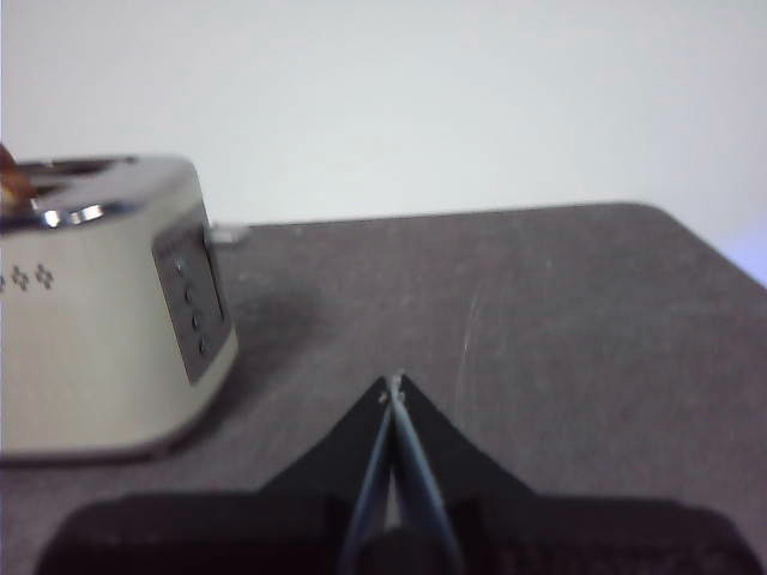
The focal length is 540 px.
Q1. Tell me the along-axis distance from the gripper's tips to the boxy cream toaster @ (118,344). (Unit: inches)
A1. 7.2 in

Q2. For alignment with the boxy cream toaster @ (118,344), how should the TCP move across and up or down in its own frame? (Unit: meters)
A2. Left 0.163 m, down 0.076 m

